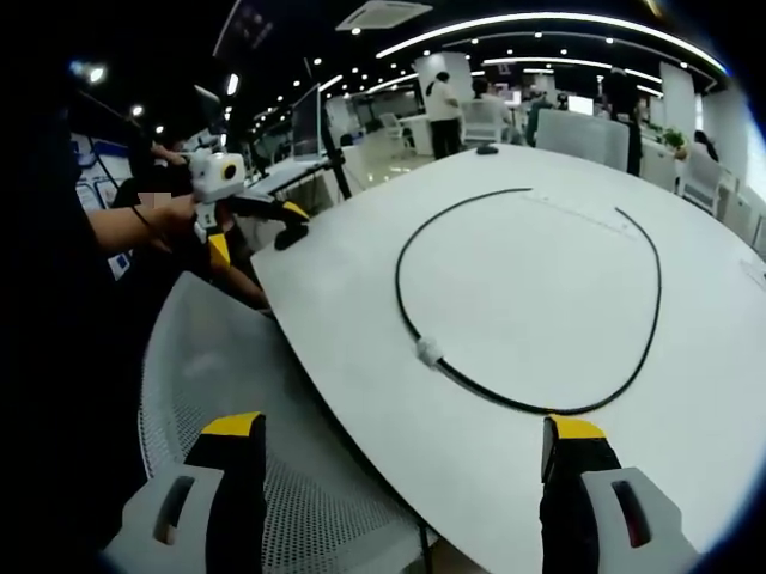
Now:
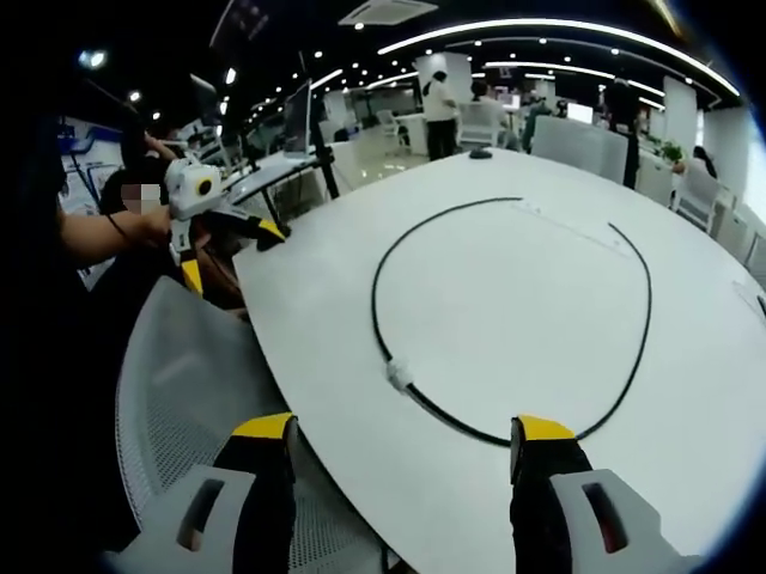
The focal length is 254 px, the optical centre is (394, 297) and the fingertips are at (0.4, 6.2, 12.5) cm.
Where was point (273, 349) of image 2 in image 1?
[298, 339]
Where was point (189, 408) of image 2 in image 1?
[214, 397]
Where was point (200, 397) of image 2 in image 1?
[226, 387]
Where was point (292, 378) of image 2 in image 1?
[322, 366]
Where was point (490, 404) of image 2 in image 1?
[517, 376]
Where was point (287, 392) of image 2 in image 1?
[317, 379]
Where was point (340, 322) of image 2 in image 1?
[366, 307]
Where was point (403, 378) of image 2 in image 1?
[433, 354]
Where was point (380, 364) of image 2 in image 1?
[408, 342]
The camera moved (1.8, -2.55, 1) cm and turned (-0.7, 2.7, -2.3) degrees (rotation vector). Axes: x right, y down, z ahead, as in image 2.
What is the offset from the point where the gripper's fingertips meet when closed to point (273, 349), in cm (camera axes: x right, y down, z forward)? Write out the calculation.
In image 1: (298, 339)
Lens distortion: too large to triangulate
Depth by eye ≈ 32.4 cm
Right of the camera ≈ -17.0 cm
Down from the camera ≈ 7.4 cm
Offset = (right, down, depth) − fingertips = (-17.0, 7.4, 32.4) − (0.4, 6.2, 12.5) = (-17.4, 1.2, 19.9) cm
Would the fingertips close on that exact spot? no
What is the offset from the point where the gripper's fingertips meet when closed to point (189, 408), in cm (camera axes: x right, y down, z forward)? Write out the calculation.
In image 1: (214, 397)
Lens distortion: too large to triangulate
Depth by eye ≈ 18.5 cm
Right of the camera ≈ -21.9 cm
Down from the camera ≈ 11.9 cm
Offset = (right, down, depth) − fingertips = (-21.9, 11.9, 18.5) − (0.4, 6.2, 12.5) = (-22.3, 5.7, 6.0) cm
Would the fingertips close on that exact spot? no
